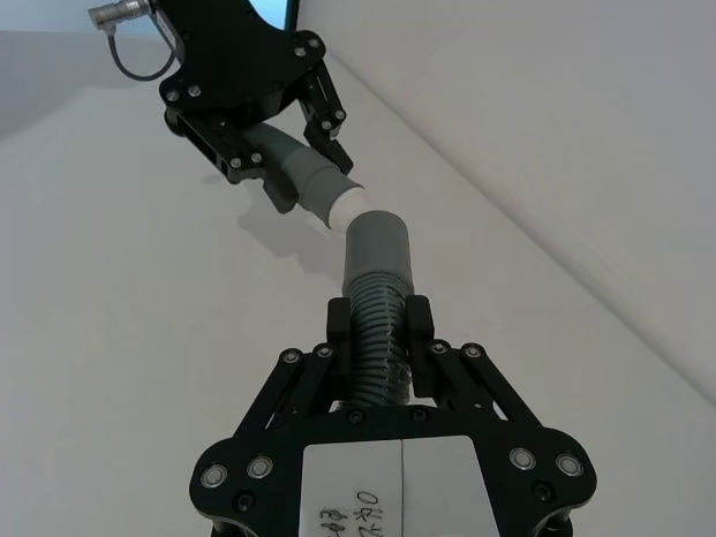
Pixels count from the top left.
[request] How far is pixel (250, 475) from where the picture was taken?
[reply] Approximately 10.5 cm.
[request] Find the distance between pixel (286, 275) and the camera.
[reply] Approximately 36.1 cm.
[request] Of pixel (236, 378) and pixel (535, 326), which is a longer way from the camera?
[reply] Pixel (535, 326).
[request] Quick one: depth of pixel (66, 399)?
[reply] Approximately 27.9 cm.
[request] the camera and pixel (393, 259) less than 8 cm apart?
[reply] No.
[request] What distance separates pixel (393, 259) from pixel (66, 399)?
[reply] Approximately 23.5 cm.
